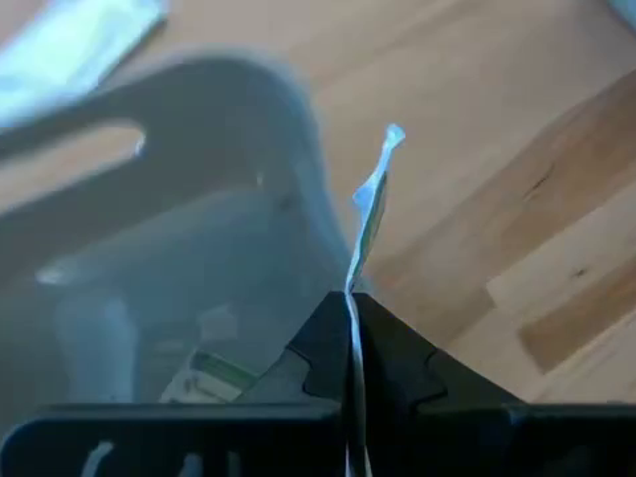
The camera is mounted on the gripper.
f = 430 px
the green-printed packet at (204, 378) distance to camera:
15.8 centimetres
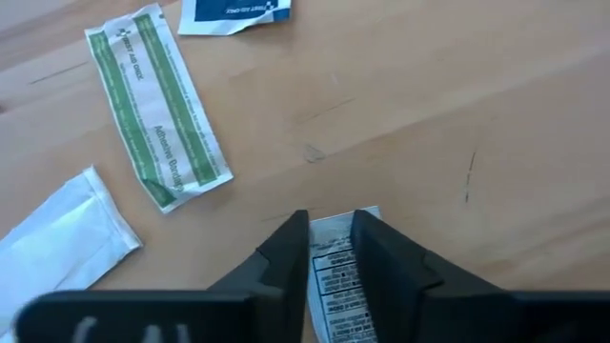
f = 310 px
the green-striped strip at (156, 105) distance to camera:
12.1 centimetres
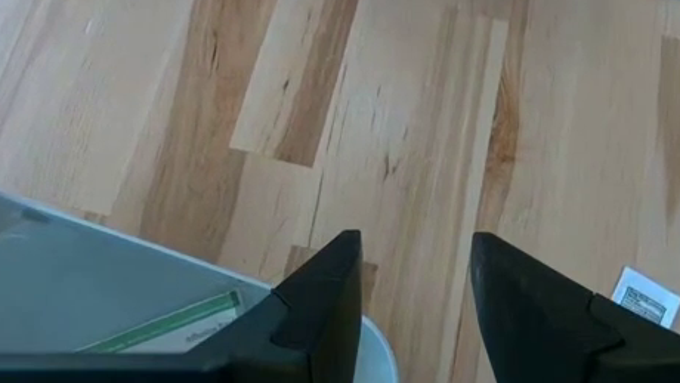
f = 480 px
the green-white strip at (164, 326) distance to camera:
22.9 centimetres
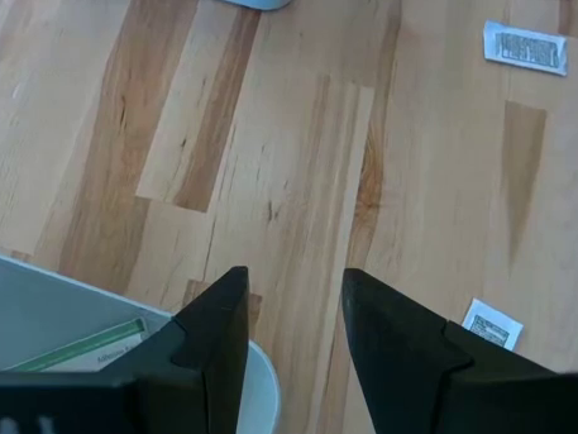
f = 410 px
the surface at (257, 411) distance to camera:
21.9 centimetres
